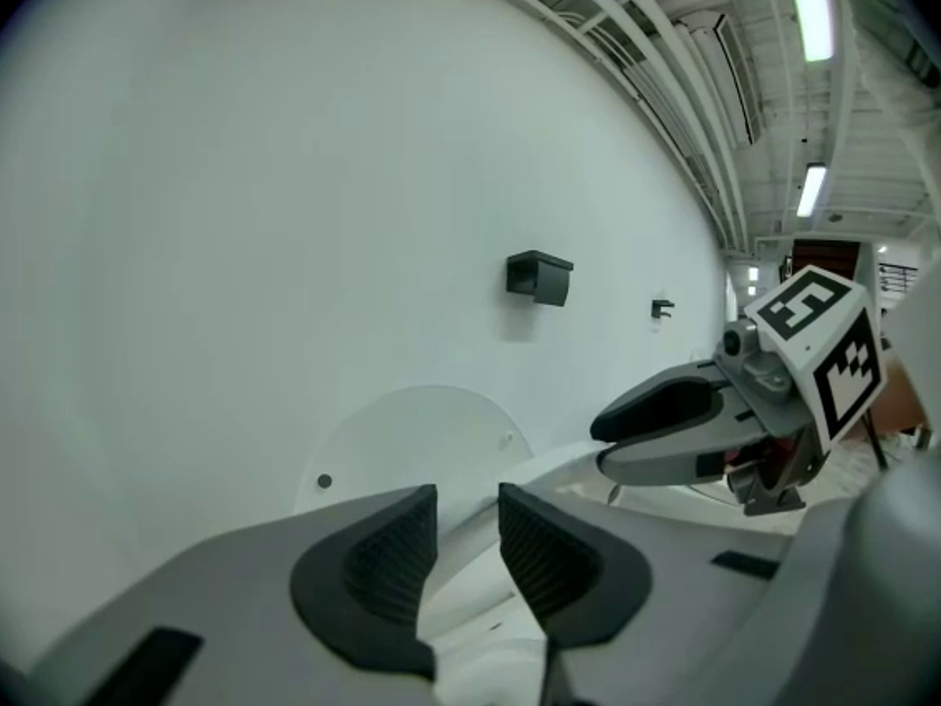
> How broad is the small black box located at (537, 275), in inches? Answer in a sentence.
The estimated width of the small black box located at (537, 275) is 5 inches.
